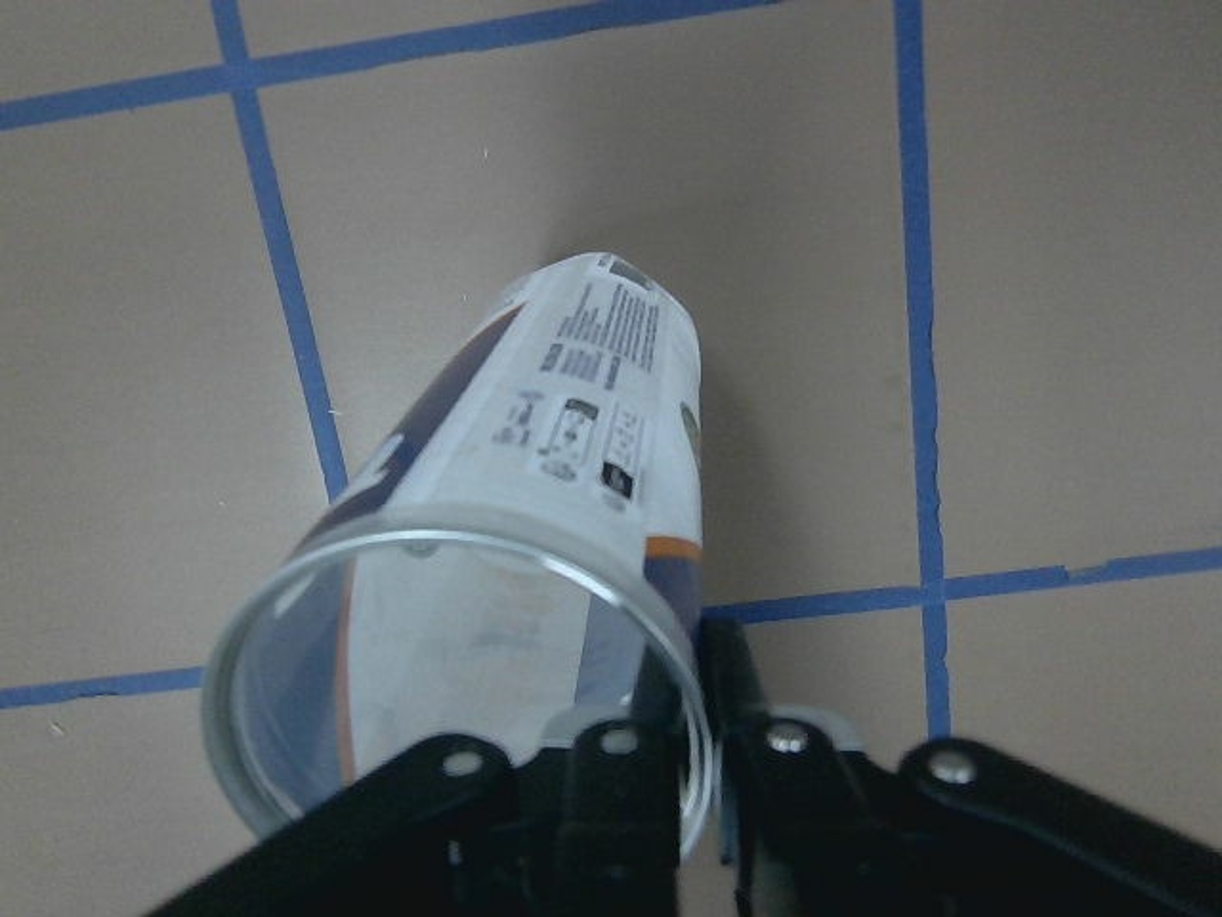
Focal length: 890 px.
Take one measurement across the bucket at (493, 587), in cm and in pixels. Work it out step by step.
Physical size ≈ 7.3 cm
Opposite edges: (293, 554), (699, 554)
Size in the image = 699 - 293 = 406 px
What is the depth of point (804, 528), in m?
0.367
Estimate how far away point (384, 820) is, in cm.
9.7
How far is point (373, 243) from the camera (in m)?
0.341
